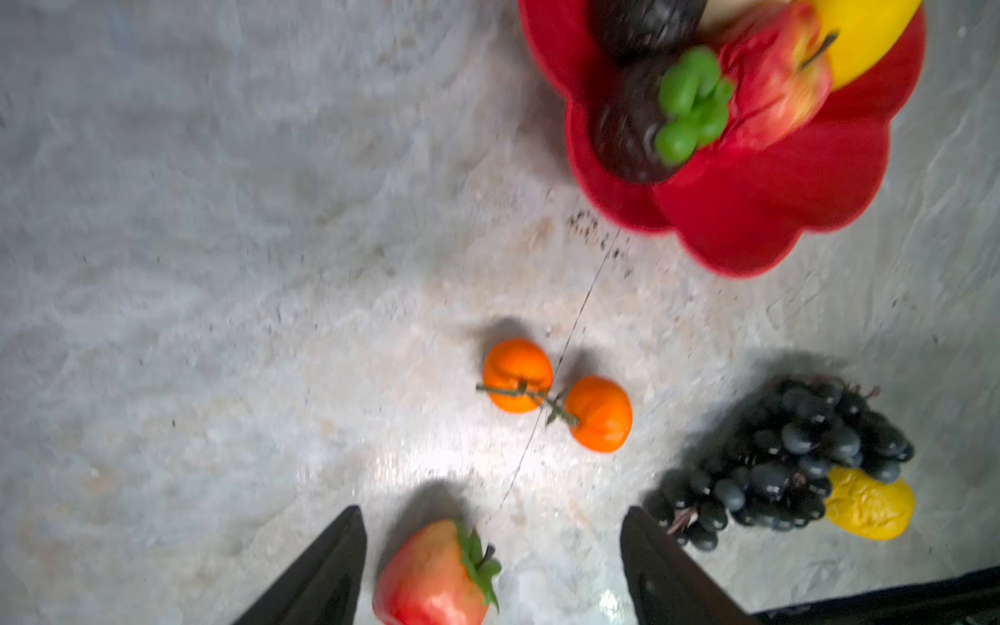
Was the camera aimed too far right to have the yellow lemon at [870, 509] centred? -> No.
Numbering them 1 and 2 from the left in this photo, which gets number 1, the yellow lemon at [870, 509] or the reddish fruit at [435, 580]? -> The reddish fruit.
